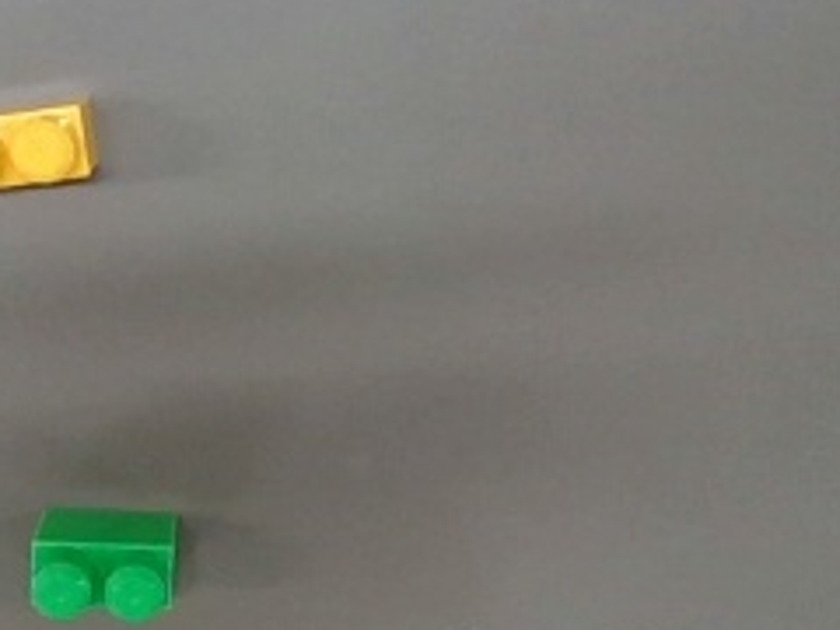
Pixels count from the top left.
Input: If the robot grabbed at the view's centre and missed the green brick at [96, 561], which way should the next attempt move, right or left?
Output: left
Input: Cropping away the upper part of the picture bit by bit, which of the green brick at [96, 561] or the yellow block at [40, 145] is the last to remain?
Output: the green brick
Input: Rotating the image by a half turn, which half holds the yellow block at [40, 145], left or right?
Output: right
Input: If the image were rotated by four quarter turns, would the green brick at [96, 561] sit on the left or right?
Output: left
